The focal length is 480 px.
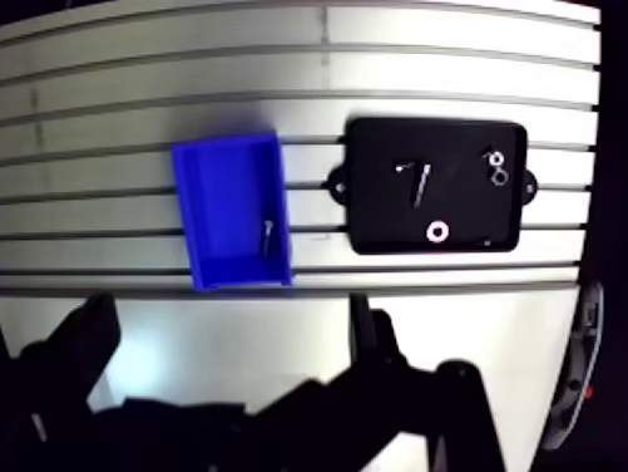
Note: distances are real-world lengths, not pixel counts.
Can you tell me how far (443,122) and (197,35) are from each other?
280mm

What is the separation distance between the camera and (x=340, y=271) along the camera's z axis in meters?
0.56

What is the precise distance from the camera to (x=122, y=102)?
499mm

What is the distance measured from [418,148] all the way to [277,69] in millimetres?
173

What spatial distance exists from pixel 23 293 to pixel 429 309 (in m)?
0.53

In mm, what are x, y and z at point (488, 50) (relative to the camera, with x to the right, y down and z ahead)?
(192, -205, 478)

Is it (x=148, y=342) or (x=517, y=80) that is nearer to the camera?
(x=517, y=80)

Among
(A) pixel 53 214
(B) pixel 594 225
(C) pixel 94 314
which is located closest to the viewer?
(C) pixel 94 314

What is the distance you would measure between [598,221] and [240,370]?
56.18 inches

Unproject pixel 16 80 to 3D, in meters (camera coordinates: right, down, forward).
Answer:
(-0.364, -0.193, 0.486)

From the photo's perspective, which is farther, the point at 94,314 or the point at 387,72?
the point at 387,72

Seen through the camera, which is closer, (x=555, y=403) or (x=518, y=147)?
(x=518, y=147)

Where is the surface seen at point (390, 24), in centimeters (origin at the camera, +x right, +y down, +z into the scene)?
(8.1, -22.4, 47.1)

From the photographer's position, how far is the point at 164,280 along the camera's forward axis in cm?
56.4

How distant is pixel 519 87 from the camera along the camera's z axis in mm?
489

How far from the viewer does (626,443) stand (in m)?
1.80

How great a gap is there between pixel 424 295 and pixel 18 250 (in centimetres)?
52.5

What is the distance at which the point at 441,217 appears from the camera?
0.54 meters

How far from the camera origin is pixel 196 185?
508mm

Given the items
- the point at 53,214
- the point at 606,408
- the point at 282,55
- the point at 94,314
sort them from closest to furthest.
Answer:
1. the point at 94,314
2. the point at 282,55
3. the point at 53,214
4. the point at 606,408

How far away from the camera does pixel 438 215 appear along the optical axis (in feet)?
1.75

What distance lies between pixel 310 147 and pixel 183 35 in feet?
0.61

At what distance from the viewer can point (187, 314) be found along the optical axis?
1.848ft
